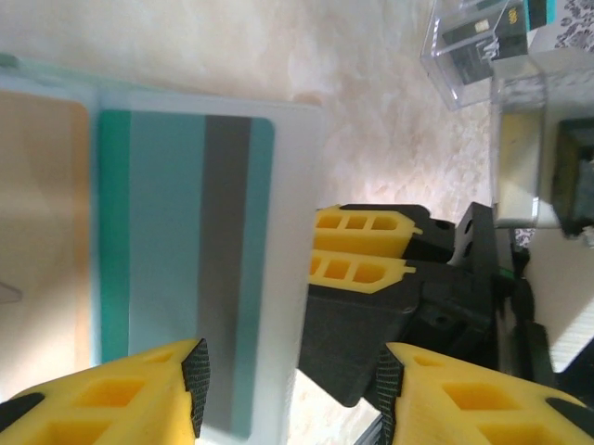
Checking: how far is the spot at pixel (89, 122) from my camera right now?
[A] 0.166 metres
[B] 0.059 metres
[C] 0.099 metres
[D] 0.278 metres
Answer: [C] 0.099 metres
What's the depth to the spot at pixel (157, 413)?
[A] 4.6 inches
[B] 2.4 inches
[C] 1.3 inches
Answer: [B] 2.4 inches
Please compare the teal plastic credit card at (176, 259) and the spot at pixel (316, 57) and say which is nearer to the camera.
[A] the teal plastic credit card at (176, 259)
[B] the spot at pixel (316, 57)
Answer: [A] the teal plastic credit card at (176, 259)
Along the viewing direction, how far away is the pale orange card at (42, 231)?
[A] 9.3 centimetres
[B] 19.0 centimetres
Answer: [A] 9.3 centimetres
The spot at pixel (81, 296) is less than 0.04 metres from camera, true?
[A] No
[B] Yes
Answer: [A] No
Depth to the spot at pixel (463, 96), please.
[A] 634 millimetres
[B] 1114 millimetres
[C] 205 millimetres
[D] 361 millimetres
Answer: [D] 361 millimetres
